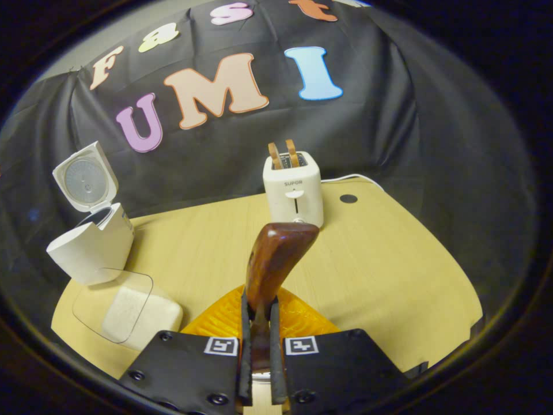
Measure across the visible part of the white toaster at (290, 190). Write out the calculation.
Physical size ≈ 11.9 cm
Opposite edges: (265, 192), (320, 188)
Size in the image = √((320 − 265)² + (192 − 188)²) = 55 px
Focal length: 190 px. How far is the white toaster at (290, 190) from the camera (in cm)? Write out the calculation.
Distance = focal length × physical size / size in the image = 190 × 11.9 / 55 = 41.1 cm
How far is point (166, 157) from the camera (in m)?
0.708
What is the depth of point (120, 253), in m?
0.390
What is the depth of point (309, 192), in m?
0.383
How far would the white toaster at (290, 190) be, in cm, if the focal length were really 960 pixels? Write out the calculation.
Distance = focal length × physical size / size in the image = 960 × 11.9 / 55 = 207.7 cm
